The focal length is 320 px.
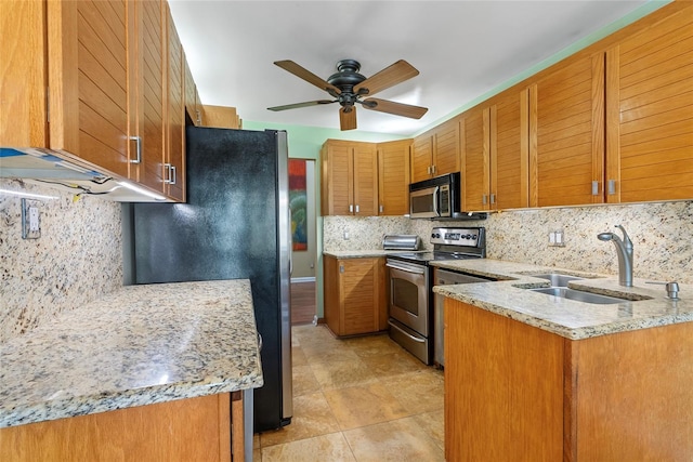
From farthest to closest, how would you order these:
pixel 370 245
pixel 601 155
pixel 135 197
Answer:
pixel 370 245 > pixel 601 155 > pixel 135 197

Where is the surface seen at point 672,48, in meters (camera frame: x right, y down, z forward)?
(1.44, -0.81, 1.40)

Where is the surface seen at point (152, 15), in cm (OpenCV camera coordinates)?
(-69, -77, 113)

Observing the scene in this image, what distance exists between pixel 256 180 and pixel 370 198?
2.11 m

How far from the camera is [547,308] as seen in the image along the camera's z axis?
119 cm

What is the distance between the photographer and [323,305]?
13.4 feet

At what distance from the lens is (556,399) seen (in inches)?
41.8

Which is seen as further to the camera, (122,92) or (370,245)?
(370,245)

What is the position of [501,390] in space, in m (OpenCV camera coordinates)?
(0.63, 0.64, 1.28)

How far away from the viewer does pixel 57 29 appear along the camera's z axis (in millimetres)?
550

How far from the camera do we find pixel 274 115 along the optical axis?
3.55 m

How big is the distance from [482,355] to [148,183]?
1.47m

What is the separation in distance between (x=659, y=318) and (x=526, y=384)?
0.49 m

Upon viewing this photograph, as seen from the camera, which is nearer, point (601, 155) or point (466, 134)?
point (601, 155)

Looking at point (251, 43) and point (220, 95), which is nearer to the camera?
point (251, 43)

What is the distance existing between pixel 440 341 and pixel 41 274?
8.47ft

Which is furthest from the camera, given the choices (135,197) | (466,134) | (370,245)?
(370,245)

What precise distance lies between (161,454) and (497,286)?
4.98 ft

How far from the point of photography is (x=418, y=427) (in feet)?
6.48

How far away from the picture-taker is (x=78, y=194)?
1.23 meters

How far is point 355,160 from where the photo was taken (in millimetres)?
3750

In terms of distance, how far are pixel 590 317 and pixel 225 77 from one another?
284 cm

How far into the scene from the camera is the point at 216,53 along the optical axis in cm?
225
